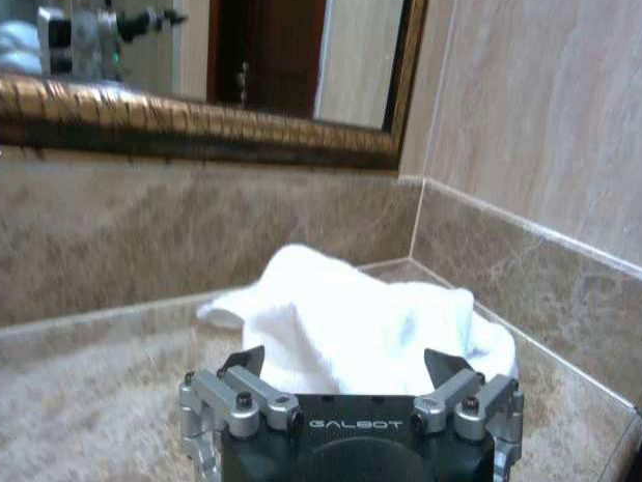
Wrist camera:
Operator: In this image, which is closer: the point at column 238, row 196 or the point at column 76, row 471?
Robot: point at column 76, row 471
Operator: How do the point at column 598, row 395 and the point at column 454, row 191 compare, which is closer to the camera?
Robot: point at column 598, row 395
Operator: What's the z-distance of the point at column 79, row 129 from the camera? Use inches. Number only.
Robot: 11.4
Operator: distance camera the point at column 498, row 84
Use inches. Number only.
Robot: 20.3
Operator: Estimate the distance between the camera and the point at column 462, row 228. Use inches. Number only.
Robot: 22.3
Operator: In three-dimensional space, how far apart are the point at column 454, row 191 and the point at column 238, row 196? Use inches. Number only.
Robot: 14.9
